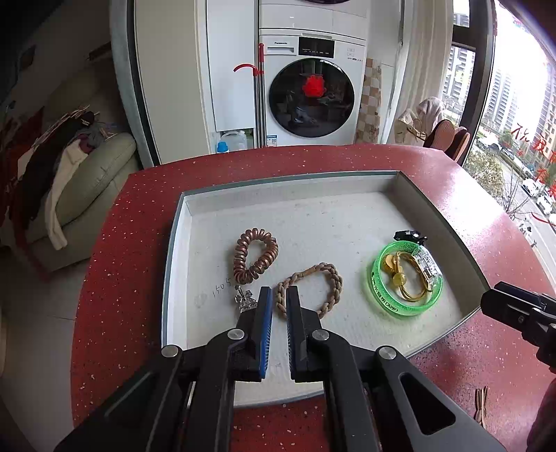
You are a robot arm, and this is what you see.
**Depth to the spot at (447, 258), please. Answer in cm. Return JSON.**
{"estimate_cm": 19.3}

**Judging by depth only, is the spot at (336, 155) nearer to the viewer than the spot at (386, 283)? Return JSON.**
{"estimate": false}

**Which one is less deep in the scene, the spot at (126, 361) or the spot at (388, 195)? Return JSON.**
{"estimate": "spot at (126, 361)"}

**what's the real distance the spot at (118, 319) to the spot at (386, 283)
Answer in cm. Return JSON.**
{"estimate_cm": 26.4}

